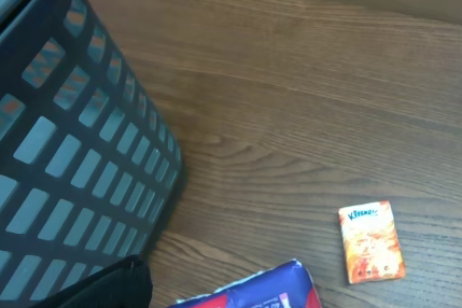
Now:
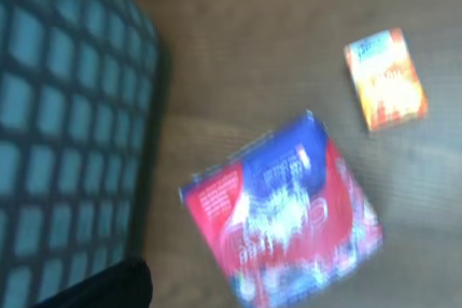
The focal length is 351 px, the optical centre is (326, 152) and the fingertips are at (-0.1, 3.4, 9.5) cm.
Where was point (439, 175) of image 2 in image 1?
out of view
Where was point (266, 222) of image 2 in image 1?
out of view
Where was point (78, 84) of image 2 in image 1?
[88, 193]
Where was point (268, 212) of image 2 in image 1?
out of view
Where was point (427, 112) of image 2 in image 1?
[403, 276]
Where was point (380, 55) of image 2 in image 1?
[369, 222]
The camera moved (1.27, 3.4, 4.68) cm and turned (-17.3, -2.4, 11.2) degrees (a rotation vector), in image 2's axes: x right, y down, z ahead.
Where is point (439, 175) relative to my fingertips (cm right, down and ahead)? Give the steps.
In image 1: out of view, so can't triangulate
Depth ~ 31.4 cm
Right of the camera = (x - centre x) * depth / focal length = (439 - 326) * 31.4 / 351 = 10.1 cm
Down from the camera = (y - centre y) * depth / focal length = (175 - 152) * 31.4 / 351 = 2.1 cm
Offset = (right, down, depth) - fingertips = (10.1, 2.1, 31.4) - (-0.1, 3.4, 9.5) = (10.2, -1.3, 21.9) cm
If I closed now, would that point be between the fingertips? no
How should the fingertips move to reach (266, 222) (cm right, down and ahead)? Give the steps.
In image 1: out of view, so can't triangulate
Depth ~ 27.0 cm
Right of the camera = (x - centre x) * depth / focal length = (266 - 326) * 27.0 / 351 = -4.6 cm
Down from the camera = (y - centre y) * depth / focal length = (222 - 152) * 27.0 / 351 = 5.4 cm
Offset = (right, down, depth) - fingertips = (-4.6, 5.4, 27.0) - (-0.1, 3.4, 9.5) = (-4.5, 2.0, 17.5) cm
If I closed now, would that point be between the fingertips? no
